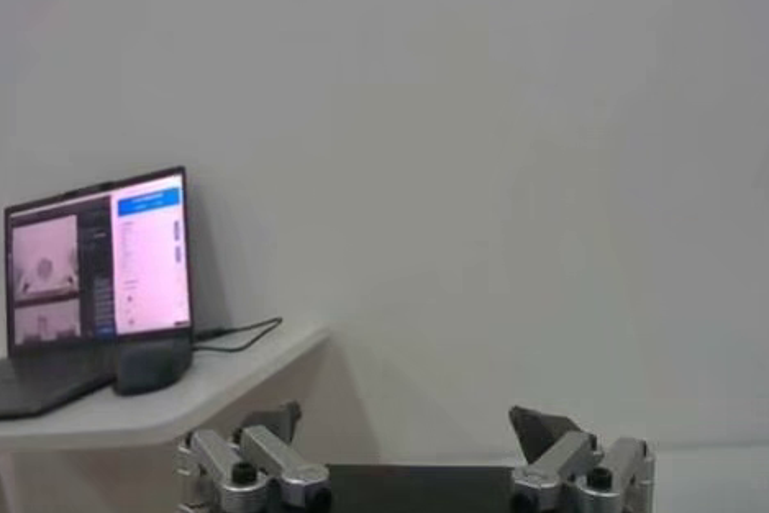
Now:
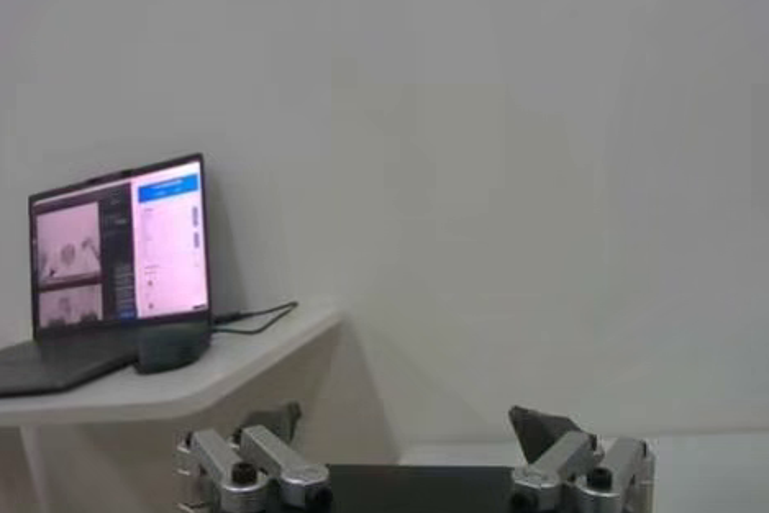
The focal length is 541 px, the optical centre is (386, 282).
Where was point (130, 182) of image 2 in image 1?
[109, 195]
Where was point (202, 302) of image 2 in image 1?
[184, 318]
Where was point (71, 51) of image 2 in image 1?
[49, 61]
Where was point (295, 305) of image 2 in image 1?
[280, 321]
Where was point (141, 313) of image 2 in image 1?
[121, 330]
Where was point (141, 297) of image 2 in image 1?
[121, 313]
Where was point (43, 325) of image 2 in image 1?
[18, 342]
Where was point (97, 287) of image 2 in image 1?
[75, 303]
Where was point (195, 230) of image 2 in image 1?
[177, 244]
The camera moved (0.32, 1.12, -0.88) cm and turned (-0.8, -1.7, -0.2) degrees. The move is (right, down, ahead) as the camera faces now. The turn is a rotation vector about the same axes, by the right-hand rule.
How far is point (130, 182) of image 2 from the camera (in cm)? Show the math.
Match in image 1: (109, 195)
Lens distortion: small
Corrected for the turn = (109, 195) rotated by (0.8, 1.7, 0.2) degrees = (129, 188)
Disparity in y = 188 − 182 = 6 px, too small to triangulate
Estimated depth ≈ 83.8 cm
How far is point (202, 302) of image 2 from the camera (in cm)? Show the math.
Match in image 1: (184, 318)
Lens distortion: small
Corrected for the turn = (184, 318) rotated by (0.8, 1.7, 0.2) degrees = (202, 309)
Disparity in y = 309 − 302 = 7 px, too small to triangulate
Estimated depth ≈ 77.6 cm
